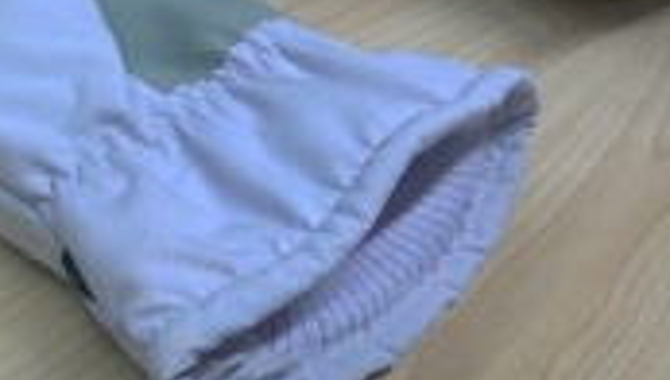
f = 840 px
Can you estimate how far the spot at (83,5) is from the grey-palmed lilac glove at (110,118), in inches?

1.5

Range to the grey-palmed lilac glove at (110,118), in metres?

0.168

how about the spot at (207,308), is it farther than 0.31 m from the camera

no

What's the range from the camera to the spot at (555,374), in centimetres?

17.4

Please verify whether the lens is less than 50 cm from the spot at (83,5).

yes

